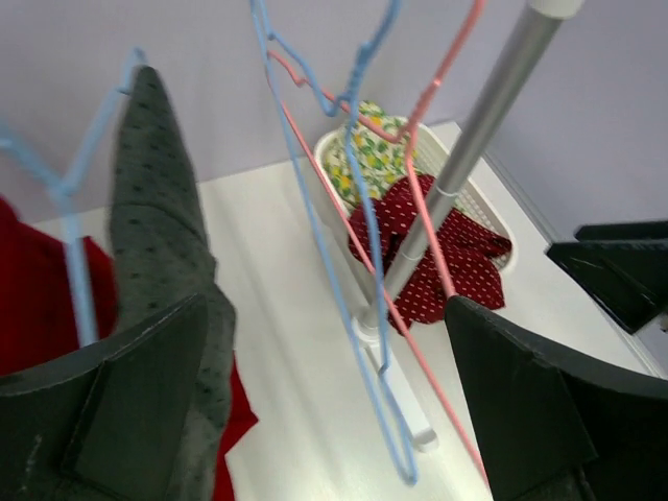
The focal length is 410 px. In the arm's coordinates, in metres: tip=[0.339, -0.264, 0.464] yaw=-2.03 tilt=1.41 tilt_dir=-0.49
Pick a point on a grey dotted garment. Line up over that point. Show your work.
Grey dotted garment: at (157, 230)
Going straight down, the gripper lands at: (278, 445)
Error right in the image ≈ -0.106 m
Error up in the image ≈ 0.100 m
Image right, in the arm's axes = (cos(yaw), sin(yaw)) = (cos(-2.03), sin(-2.03)) = (-0.443, -0.896)
Image up, in the arm's axes = (-sin(yaw), cos(yaw)) = (0.896, -0.443)
Move = error right × image right + error up × image up = -0.106 × (-0.443, -0.896) + 0.100 × (0.896, -0.443) = (0.137, 0.051) m
Target = tip + move = (0.339, -0.264) + (0.137, 0.051) = (0.476, -0.213) m
Length of the move = √(0.137² + 0.051²) = 0.146 m
Lined up before moving (within 0.02 m)? 0.146 ≥ 0.02, so no
